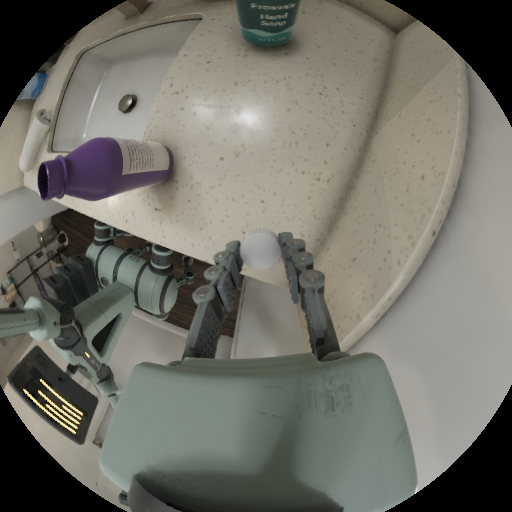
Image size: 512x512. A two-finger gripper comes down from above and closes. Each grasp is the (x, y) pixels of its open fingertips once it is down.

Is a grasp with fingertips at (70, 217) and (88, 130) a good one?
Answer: Yes

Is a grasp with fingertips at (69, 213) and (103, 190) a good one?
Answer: No

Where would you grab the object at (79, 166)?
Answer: [[79, 137], [80, 207]]

